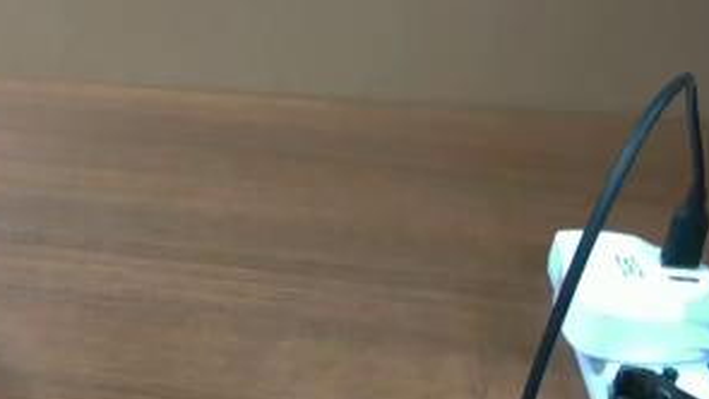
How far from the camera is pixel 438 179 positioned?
0.542m

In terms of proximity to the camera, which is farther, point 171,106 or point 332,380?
point 171,106

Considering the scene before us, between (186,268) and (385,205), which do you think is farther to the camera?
(385,205)

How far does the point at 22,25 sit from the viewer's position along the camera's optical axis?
60.2 cm

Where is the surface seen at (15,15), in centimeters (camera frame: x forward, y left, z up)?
(59.8, 27.8, 15.0)

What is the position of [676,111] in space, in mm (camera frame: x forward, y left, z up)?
(665, -254, 72)

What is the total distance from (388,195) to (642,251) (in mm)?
179

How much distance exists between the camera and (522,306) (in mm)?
432

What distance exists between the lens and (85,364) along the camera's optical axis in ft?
1.170

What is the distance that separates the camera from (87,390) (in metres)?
0.344

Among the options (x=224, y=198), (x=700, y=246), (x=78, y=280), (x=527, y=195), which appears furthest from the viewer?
(x=527, y=195)

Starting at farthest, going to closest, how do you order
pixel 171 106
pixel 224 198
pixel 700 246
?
pixel 171 106
pixel 224 198
pixel 700 246

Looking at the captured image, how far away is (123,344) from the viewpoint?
1.216 feet

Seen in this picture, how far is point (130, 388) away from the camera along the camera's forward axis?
0.349 m

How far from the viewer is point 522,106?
654 millimetres

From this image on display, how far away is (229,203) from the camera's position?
489 mm

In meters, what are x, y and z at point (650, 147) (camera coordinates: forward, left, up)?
(0.612, -0.214, 0.040)

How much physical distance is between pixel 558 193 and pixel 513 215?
4.6cm

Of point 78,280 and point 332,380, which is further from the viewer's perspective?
point 78,280

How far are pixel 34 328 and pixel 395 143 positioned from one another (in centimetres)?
30.0

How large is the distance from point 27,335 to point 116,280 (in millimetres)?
58

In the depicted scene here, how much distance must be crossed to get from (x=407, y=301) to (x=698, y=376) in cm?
13.4

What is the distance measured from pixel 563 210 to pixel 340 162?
147mm
